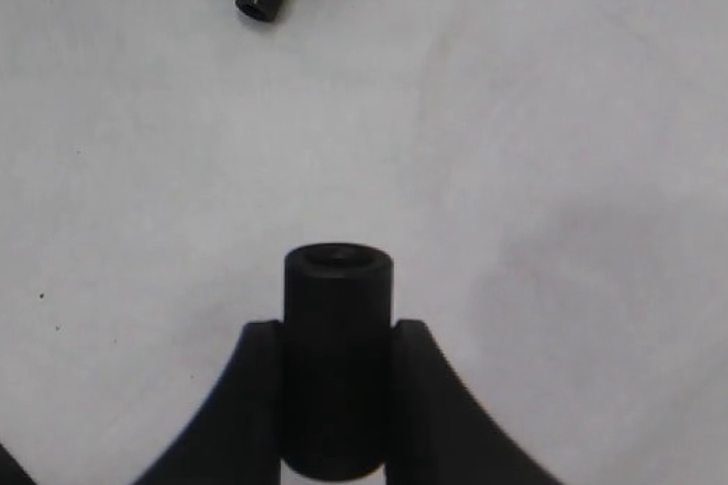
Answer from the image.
**Question:** How wide does the black sleeve measure? Reply in plain English.
**Answer:** The estimated width of the black sleeve is 0.7 in.

